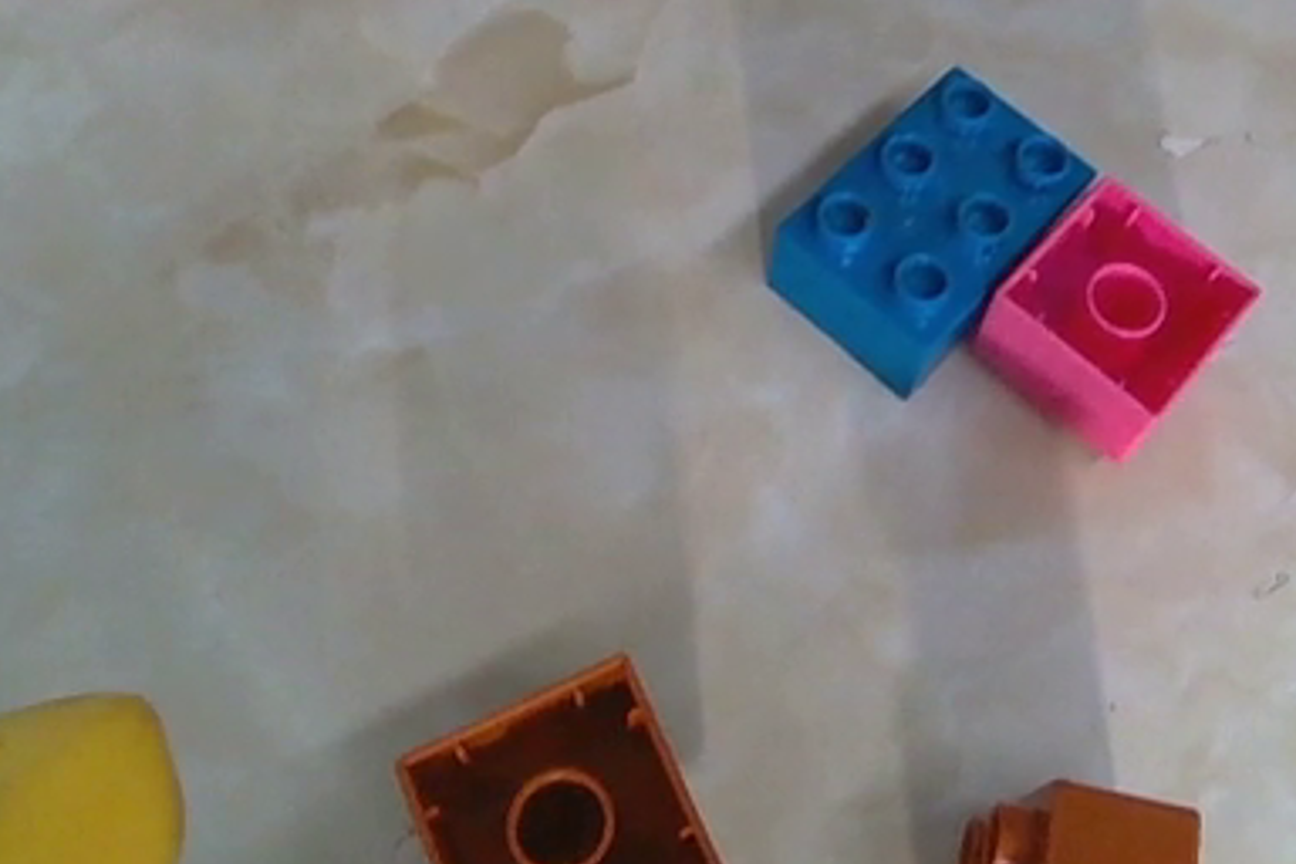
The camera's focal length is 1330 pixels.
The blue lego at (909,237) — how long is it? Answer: I'd guess 5.0 centimetres.
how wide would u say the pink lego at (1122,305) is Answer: Probably around 3.1 centimetres.
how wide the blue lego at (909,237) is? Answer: My estimate is 3.1 centimetres.
